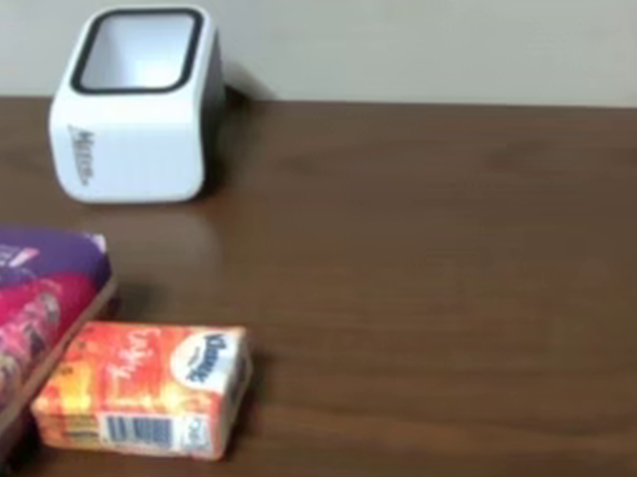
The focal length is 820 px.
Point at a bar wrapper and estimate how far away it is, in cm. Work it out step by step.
Pixel: (144, 385)
Edge pixels: (47, 385), (242, 394)
Apparent size = √((242 - 47)² + (394 - 385)²) = 195 px
Physical size ≈ 7.4 cm
Depth = focal length × physical size / apparent size = 820 × 7.4 / 195 = 31.1 cm
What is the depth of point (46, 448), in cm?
32.1
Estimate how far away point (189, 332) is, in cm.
32.5
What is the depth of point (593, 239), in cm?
44.3
